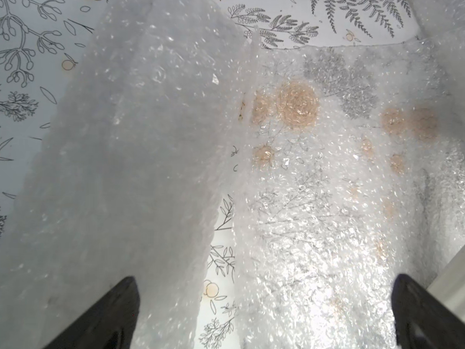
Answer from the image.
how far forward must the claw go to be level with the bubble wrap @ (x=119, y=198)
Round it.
Roughly 1 inch
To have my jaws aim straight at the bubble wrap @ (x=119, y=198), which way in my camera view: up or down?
Up
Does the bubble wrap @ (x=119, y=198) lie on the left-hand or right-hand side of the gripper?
Left
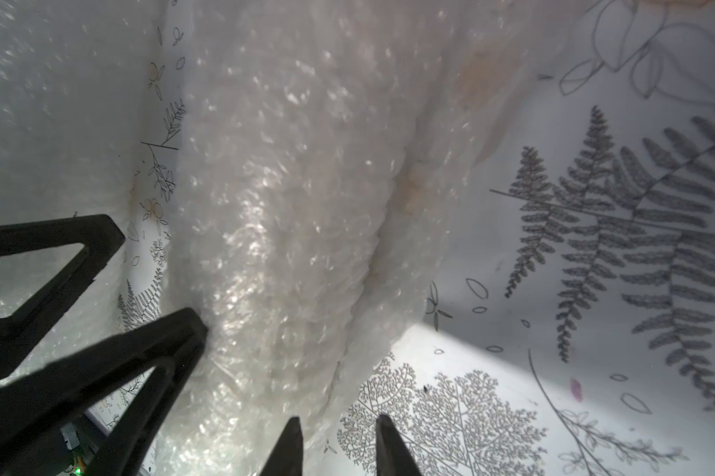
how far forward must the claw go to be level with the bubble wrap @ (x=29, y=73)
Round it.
Roughly 3 inches
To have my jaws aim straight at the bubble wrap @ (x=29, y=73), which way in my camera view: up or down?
Up
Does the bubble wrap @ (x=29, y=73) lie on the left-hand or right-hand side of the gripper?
Left
